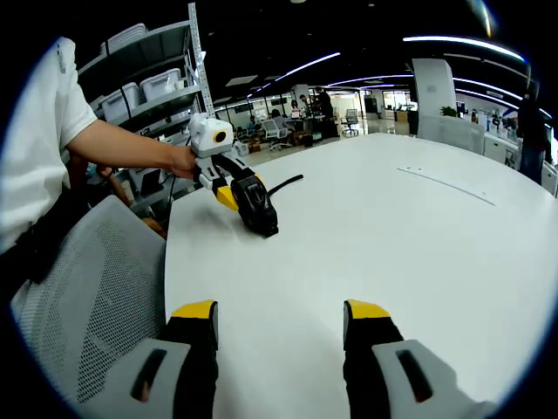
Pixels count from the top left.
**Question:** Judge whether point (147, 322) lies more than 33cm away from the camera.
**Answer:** No

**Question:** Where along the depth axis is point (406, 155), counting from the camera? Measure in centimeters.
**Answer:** 50.4

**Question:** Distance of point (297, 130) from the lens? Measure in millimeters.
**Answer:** 4841

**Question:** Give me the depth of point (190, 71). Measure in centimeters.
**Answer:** 103.7

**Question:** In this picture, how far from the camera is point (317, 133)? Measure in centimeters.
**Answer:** 444.8

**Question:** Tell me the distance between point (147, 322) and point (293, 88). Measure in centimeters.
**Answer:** 671.9

